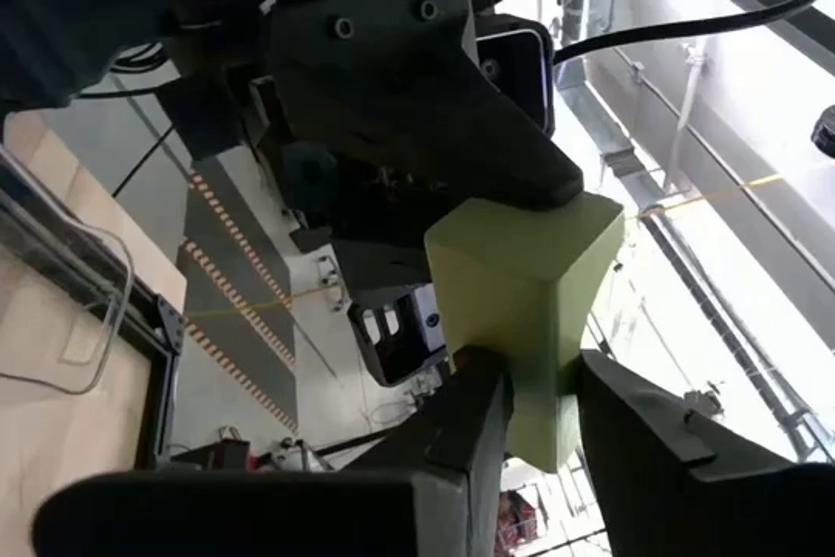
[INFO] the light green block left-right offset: 0.6cm to the left
